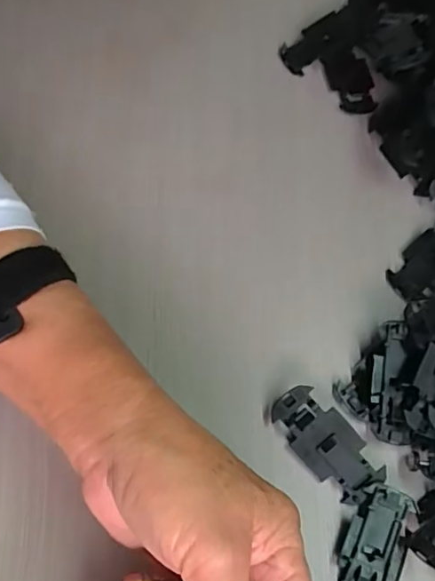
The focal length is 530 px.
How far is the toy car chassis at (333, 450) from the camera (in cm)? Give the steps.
Opposite edges: (282, 394), (367, 489)
Real size ~ 6.5 cm
Size in the image = sqrt((367 - 282)**2 + (489 - 394)**2) = 127 px
Distance = focal length * real size / size in the image = 530 * 6.5 / 127 = 27.1 cm
